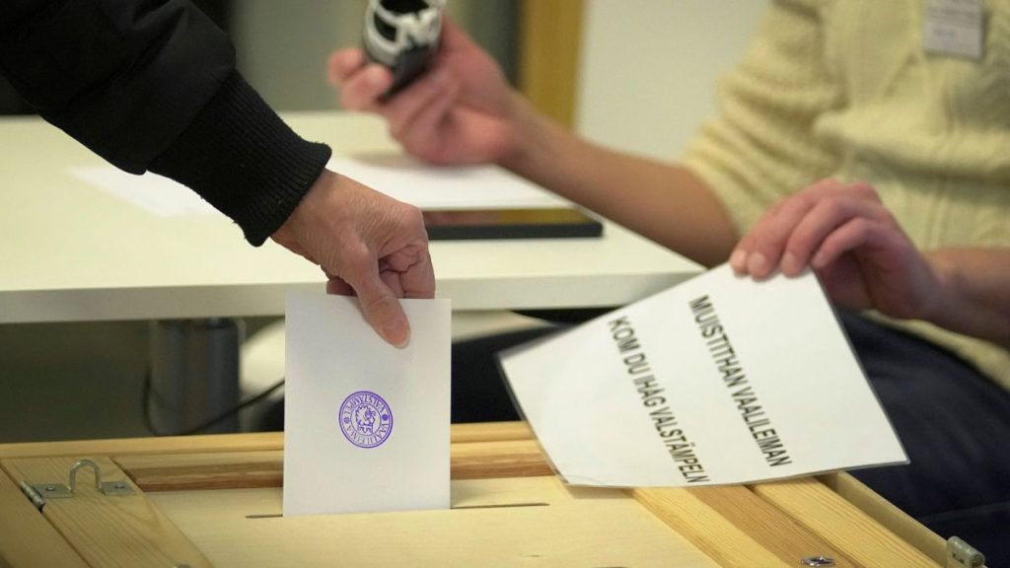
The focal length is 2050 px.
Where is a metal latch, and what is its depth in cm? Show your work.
Pixel: (68, 491)
Edges: (22, 491), (127, 483)
Apparent span = √((127 − 22)² + (491 − 483)²) = 105 px
Real span ≈ 6.8 cm
Depth = focal length × real span / apparent span = 2050 × 6.8 / 105 = 132.8 cm
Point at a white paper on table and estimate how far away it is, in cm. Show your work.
Pixel: (703, 390)
Edges: (515, 392), (870, 387)
Apparent span = √((870 − 515)² + (392 − 387)²) = 355 px
Real span ≈ 25.6 cm
Depth = focal length × real span / apparent span = 2050 × 25.6 / 355 = 147.8 cm
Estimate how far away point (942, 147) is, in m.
1.807
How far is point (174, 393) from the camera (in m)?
1.844
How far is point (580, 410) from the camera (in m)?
1.488
